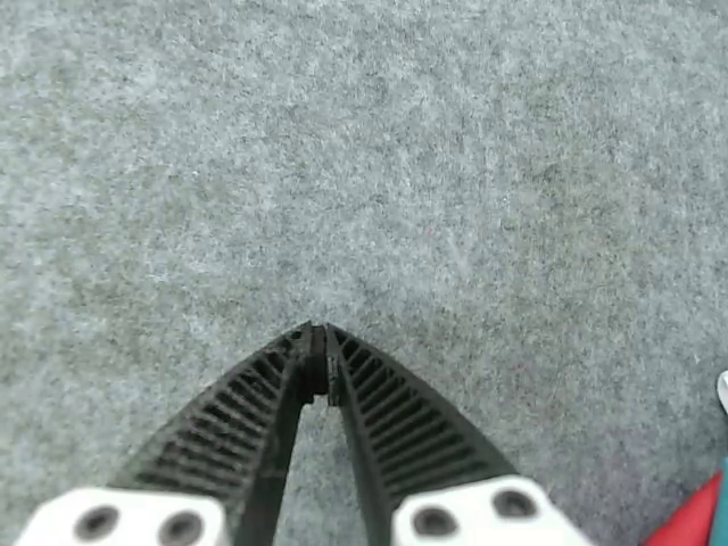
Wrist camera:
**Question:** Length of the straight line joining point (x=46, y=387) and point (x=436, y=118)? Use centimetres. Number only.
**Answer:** 13.9

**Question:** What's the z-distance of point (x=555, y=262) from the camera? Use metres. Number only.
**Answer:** 0.165

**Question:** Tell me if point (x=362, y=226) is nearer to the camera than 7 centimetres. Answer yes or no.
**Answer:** no

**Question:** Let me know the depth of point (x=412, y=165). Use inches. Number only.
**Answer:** 6.5

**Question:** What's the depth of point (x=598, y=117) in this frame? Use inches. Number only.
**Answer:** 7.0

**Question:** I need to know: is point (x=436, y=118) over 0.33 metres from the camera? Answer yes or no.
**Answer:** no

